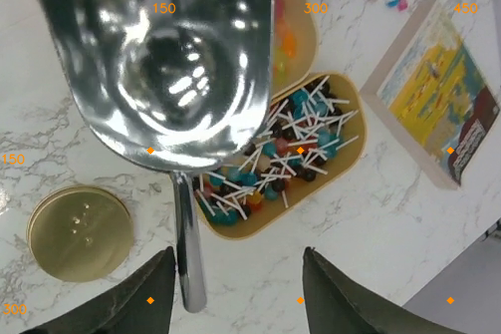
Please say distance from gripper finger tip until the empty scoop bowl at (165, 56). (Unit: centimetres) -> That's about 7.7 centimetres.
